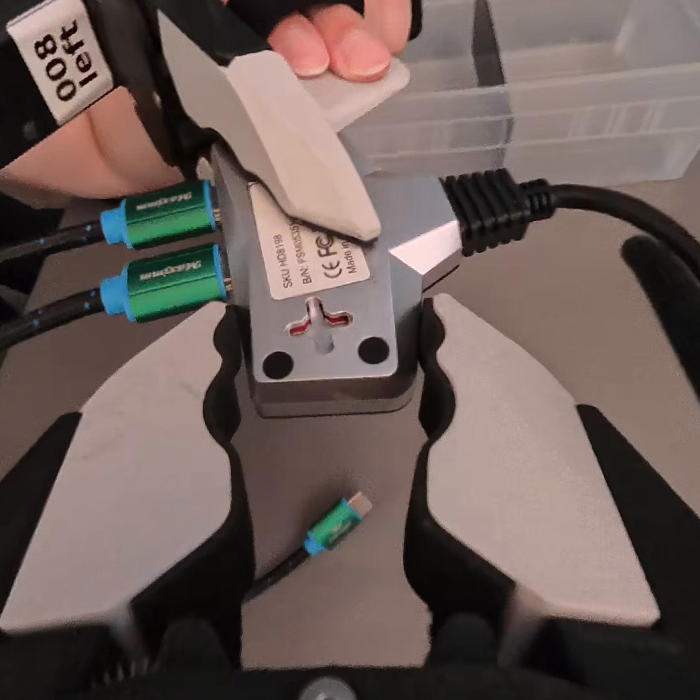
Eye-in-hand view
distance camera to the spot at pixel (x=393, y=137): 368 millimeters
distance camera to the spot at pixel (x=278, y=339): 125 millimeters
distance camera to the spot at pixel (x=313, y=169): 132 millimeters
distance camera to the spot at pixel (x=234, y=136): 144 millimeters
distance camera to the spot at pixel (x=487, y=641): 60 millimeters
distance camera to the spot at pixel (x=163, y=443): 85 millimeters
